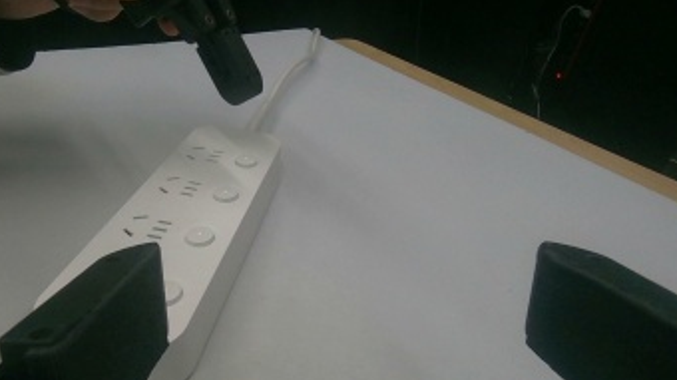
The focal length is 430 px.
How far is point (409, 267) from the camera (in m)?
0.27
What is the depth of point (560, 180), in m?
0.39
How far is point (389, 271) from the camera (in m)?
0.27
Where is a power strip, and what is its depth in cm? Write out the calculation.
Pixel: (194, 211)
Edge pixels: (130, 200), (232, 283)
Apparent size = sqrt((232 - 130)^2 + (283 - 200)^2) = 132 px
True size ≈ 7.6 cm
Depth = focal length * true size / apparent size = 430 * 7.6 / 132 = 24.8 cm
